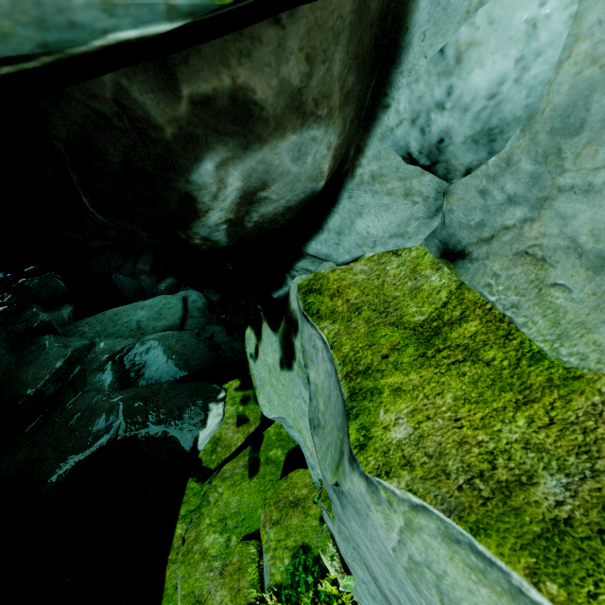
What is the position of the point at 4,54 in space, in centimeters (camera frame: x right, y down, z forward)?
(-38, -32, 38)

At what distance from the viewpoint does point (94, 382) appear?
31.6 feet

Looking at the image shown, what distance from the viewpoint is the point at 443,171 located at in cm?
109

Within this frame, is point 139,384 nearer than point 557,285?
No

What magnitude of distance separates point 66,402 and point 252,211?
11347 millimetres

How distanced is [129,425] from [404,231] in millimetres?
8768

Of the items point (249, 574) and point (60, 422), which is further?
point (60, 422)

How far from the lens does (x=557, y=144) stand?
0.81 m

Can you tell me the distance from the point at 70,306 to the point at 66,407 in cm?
691

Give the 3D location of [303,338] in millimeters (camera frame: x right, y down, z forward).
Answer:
(8, 198, 1647)

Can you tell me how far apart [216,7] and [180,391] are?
9017 millimetres

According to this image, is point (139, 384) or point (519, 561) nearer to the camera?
point (519, 561)

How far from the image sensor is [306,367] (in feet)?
5.60

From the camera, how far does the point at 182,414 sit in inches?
303

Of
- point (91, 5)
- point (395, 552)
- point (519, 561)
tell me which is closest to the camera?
point (91, 5)

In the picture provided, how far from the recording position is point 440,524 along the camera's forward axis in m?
0.72

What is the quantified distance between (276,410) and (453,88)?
318 cm

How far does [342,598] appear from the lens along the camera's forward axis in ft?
11.9

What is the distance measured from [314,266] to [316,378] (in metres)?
0.84

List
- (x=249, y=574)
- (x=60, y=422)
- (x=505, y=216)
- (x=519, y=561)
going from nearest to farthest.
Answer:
(x=519, y=561), (x=505, y=216), (x=249, y=574), (x=60, y=422)

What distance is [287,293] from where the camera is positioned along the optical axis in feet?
8.80

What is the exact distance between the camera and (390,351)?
3.71 feet

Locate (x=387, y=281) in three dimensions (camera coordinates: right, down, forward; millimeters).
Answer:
(393, -99, 1405)
